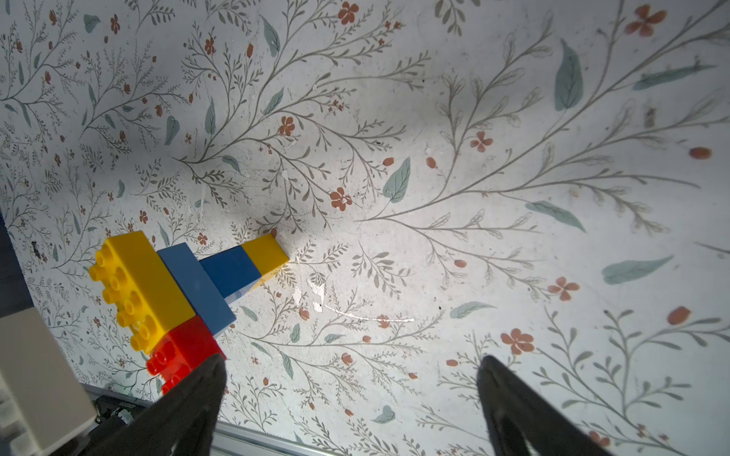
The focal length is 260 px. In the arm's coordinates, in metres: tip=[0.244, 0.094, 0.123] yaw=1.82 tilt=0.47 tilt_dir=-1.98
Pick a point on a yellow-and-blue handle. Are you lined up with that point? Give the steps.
Yellow-and-blue handle: pixel (246, 265)
Spot straight below the gripper: (412, 266)
Offset right in the image ≈ -0.126 m
Offset up in the image ≈ -0.002 m
Image right, in the arm's axes = (cos(yaw), sin(yaw)) = (cos(1.82), sin(1.82)) = (-0.247, 0.969)
Image up, in the arm's axes = (-sin(yaw), cos(yaw)) = (-0.969, -0.247)
Move = offset right × image right + offset up × image up = -0.126 × (-0.247, 0.969) + (-0.002) × (-0.969, -0.247) = (0.033, -0.122) m
Target = tip + move = (0.244, 0.094) + (0.033, -0.122) = (0.277, -0.028) m
Distance to move = √(0.033² + (-0.122)²) = 0.126 m
Lined up (within 0.02 m)? 0.126 ≥ 0.02, so no
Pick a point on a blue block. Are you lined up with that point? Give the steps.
Blue block: pixel (185, 284)
Spot straight below the gripper: (412, 266)
Offset right in the image ≈ -0.129 m
Offset up in the image ≈ 0.001 m
Image right, in the arm's axes = (cos(yaw), sin(yaw)) = (cos(1.82), sin(1.82)) = (-0.247, 0.969)
Image up, in the arm's axes = (-sin(yaw), cos(yaw)) = (-0.969, -0.247)
Move = offset right × image right + offset up × image up = -0.129 × (-0.247, 0.969) + 0.001 × (-0.969, -0.247) = (0.031, -0.125) m
Target = tip + move = (0.244, 0.094) + (0.031, -0.125) = (0.275, -0.031) m
Distance to move = √(0.031² + (-0.125)²) = 0.129 m
Lined up (within 0.02 m)? 0.129 ≥ 0.02, so no
